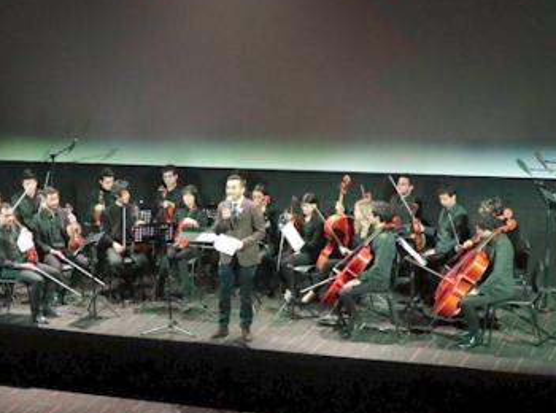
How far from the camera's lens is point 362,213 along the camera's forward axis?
10.7 m

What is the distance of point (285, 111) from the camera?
12509mm

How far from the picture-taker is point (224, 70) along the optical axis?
12.7 meters

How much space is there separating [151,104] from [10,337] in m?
3.74

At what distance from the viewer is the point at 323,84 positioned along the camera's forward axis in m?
12.3

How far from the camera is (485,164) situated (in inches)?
463

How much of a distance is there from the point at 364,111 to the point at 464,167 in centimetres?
120

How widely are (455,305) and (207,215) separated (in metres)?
3.18

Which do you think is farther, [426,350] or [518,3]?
[518,3]

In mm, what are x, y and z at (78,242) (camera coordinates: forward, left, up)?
(11702, 2018, -363)

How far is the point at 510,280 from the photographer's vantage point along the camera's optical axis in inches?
378

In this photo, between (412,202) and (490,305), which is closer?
(490,305)

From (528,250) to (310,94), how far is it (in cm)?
282

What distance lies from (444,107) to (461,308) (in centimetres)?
280

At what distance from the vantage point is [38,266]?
10800mm

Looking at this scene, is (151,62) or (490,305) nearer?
(490,305)

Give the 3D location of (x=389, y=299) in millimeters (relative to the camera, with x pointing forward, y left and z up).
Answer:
(10038, -975, -809)

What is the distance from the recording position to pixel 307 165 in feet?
41.0

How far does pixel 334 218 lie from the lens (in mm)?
11142

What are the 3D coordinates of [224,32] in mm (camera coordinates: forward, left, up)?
(12627, 576, 1879)

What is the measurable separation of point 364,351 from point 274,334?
3.36 feet
